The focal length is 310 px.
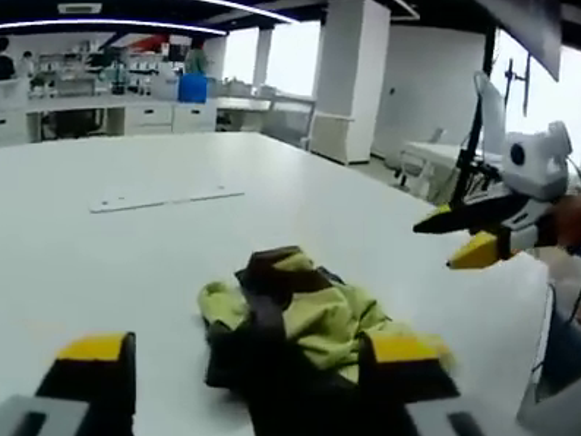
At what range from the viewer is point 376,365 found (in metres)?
0.09

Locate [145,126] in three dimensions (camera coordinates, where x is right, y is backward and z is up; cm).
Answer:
(-110.9, -214.2, 71.6)

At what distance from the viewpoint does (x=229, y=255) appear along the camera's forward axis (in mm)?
390

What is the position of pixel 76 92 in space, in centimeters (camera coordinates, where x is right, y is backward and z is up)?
(-254.0, -287.3, 153.6)

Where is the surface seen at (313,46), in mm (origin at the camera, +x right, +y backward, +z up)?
(506, -4886, 3018)

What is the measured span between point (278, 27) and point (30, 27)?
5.01 meters

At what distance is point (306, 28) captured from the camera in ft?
16.15

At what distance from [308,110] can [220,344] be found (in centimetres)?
283.4

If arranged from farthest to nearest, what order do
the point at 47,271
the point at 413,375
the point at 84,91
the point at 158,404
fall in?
the point at 84,91, the point at 47,271, the point at 158,404, the point at 413,375

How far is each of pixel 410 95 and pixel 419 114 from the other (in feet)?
1.11

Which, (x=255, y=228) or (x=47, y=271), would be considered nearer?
(x=47, y=271)

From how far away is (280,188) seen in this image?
67.9cm

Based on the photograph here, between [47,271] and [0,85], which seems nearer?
[47,271]

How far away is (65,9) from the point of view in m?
3.35

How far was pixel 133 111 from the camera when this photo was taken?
204.4 centimetres

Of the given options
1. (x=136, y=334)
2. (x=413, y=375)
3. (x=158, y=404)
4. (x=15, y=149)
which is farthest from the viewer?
(x=15, y=149)

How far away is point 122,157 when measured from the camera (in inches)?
28.43

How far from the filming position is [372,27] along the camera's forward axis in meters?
3.66

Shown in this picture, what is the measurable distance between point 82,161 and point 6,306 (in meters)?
0.56

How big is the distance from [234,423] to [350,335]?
0.11 metres

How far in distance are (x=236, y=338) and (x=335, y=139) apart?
152.70 inches

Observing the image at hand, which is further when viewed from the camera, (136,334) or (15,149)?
(15,149)

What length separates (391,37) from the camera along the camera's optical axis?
4360 mm
